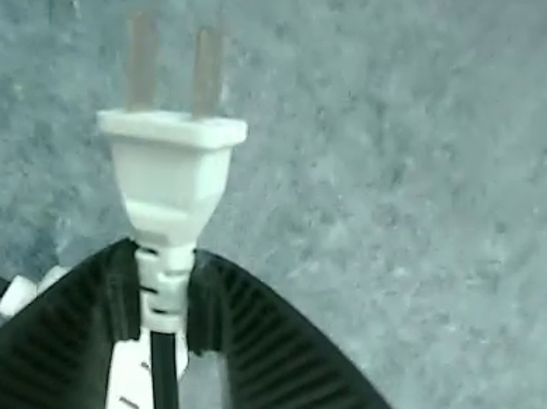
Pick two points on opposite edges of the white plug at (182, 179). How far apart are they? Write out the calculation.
True size ~ 2.0 cm
Opposite edges: (112, 157), (223, 193)
Size in pixels = sqrt((223 - 112)**2 + (193 - 157)**2) = 117 px
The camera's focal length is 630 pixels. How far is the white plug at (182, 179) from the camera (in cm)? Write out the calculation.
Depth = focal length * true size / size in pixels = 630 * 2.0 / 117 = 10.8 cm
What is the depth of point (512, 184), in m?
0.209
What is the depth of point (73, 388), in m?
0.090
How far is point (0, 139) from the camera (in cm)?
19.4
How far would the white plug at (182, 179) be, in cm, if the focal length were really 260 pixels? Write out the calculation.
Depth = focal length * true size / size in pixels = 260 * 2.0 / 117 = 4.4 cm
